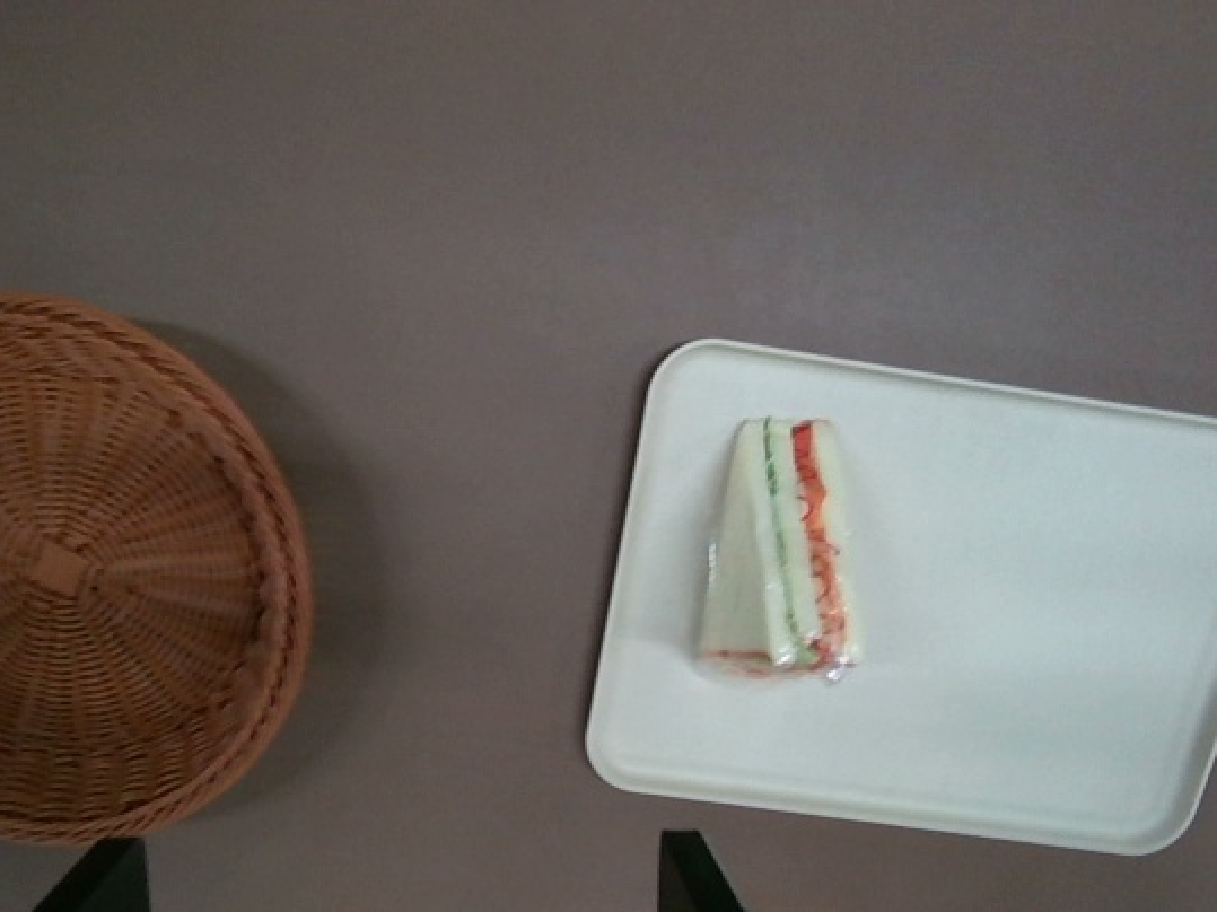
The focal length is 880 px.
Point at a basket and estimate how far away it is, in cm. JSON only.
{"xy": [28, 567], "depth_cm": 48.9}
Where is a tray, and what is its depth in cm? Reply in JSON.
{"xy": [1053, 678], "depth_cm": 51.9}
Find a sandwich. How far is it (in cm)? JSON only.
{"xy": [782, 554], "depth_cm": 43.4}
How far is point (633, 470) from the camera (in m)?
0.493
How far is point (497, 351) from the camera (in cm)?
47.8
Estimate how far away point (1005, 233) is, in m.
0.464
